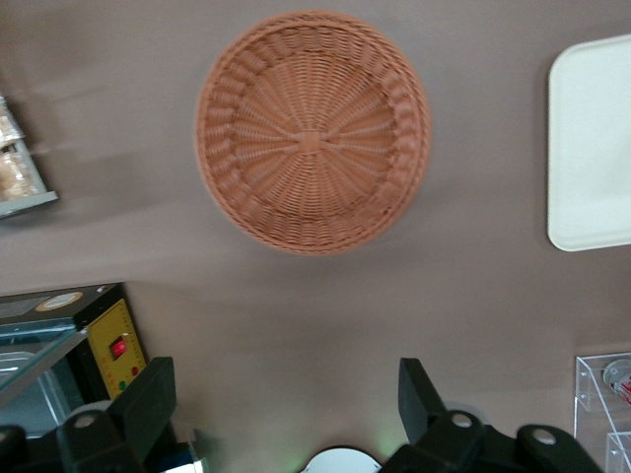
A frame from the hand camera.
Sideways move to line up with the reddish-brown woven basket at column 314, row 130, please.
Right: 0.3 inches
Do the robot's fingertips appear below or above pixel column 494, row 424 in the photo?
Above
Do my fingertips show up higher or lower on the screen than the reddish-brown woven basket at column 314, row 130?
Lower
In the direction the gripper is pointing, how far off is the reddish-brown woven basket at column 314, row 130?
14.7 inches
